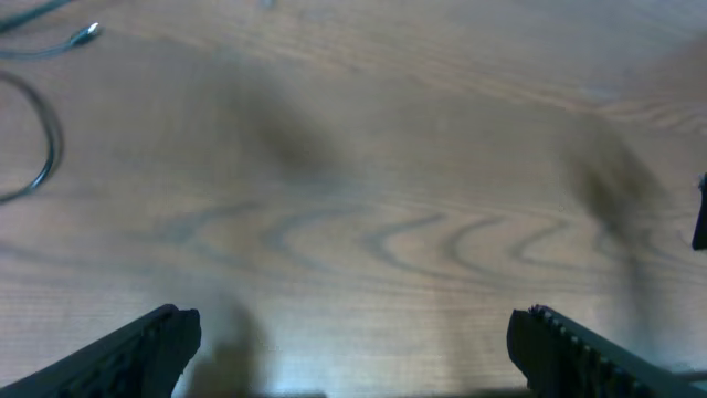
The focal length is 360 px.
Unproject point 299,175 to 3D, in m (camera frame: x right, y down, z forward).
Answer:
(-0.063, -0.027, 0.401)

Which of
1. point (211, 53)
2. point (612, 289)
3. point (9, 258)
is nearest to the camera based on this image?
point (9, 258)

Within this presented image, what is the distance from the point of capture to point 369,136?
0.440 meters

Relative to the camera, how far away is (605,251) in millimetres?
498

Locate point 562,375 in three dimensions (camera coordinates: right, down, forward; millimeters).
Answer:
(48, 40, 82)

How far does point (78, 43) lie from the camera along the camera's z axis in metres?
0.370

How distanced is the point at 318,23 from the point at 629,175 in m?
0.520

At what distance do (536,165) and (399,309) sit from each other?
290mm

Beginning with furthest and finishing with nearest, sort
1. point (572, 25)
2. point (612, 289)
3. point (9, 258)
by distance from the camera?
point (572, 25)
point (612, 289)
point (9, 258)

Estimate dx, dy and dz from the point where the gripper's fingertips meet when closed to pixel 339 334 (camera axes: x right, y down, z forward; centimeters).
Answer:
(-1.6, 10.4, 27.2)

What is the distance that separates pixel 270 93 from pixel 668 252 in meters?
0.616

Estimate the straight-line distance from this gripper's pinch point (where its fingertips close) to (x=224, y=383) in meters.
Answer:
0.293

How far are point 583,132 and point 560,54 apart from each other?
0.139m

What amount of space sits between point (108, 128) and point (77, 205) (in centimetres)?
8.1

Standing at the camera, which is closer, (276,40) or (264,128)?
(264,128)

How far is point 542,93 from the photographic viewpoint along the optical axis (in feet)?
1.800

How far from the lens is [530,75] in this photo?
1.812ft

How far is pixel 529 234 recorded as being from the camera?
468 mm

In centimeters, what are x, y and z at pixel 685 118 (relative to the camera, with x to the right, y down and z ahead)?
(58.9, -14.4, 63.5)

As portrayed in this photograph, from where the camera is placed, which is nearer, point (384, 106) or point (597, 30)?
point (384, 106)

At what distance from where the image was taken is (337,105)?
1.441 feet

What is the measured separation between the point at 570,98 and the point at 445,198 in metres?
0.301

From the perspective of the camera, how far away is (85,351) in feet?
0.223

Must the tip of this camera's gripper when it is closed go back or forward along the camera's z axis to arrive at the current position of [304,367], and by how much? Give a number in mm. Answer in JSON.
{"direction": "forward", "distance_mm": 254}

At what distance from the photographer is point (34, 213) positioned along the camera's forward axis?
0.319 meters

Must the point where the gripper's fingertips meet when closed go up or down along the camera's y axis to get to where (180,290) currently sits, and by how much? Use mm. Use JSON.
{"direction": "down", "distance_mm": 52}

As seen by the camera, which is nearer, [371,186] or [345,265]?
[345,265]
